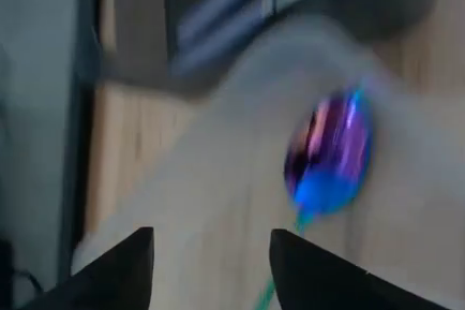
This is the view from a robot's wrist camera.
Q1. Can you see if the purple-bowled spoon @ column 329, row 153 is left of the fingertips? Write 1 for yes and 0 for no.
A1. 0

